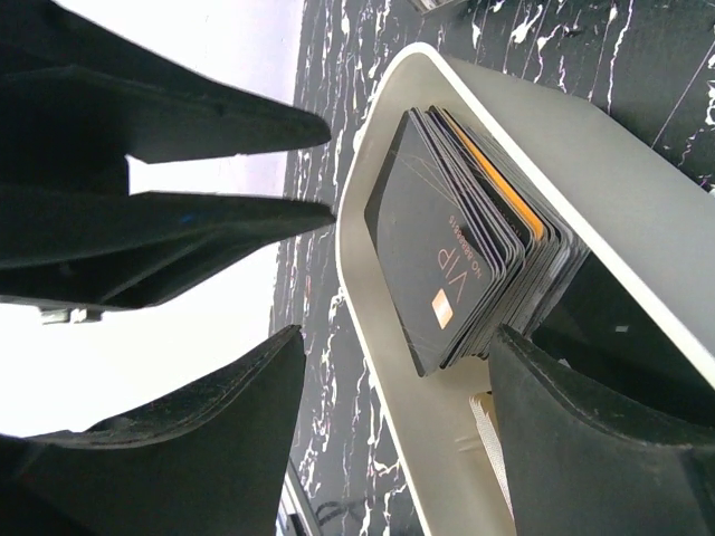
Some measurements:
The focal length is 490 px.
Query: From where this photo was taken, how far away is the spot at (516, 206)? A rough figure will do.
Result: Approximately 143 millimeters.
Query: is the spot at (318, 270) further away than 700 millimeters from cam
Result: No.
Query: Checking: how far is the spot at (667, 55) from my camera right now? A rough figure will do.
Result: Approximately 158 millimeters.
